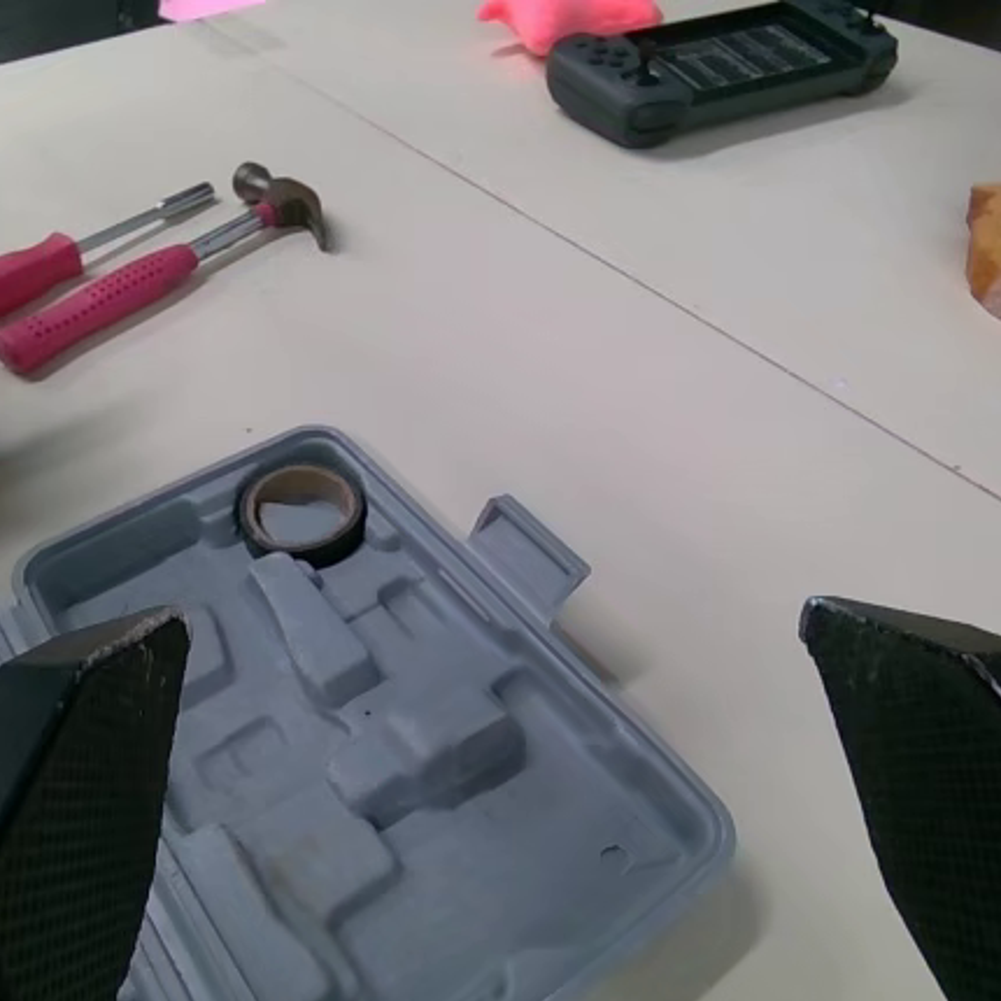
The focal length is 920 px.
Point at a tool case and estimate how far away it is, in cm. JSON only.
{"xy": [427, 832], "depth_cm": 22.9}
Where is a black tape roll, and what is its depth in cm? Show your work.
Location: (299, 483)
Endpoints: (238, 515), (364, 515)
Size in the image = 364 - 238 = 126 px
Physical size ≈ 4.1 cm
Distance from the camera = focal length × physical size / size in the image = 920 × 4.1 / 126 = 29.9 cm
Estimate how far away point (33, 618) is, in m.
0.270
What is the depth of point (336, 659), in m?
0.256
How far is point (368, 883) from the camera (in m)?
0.218
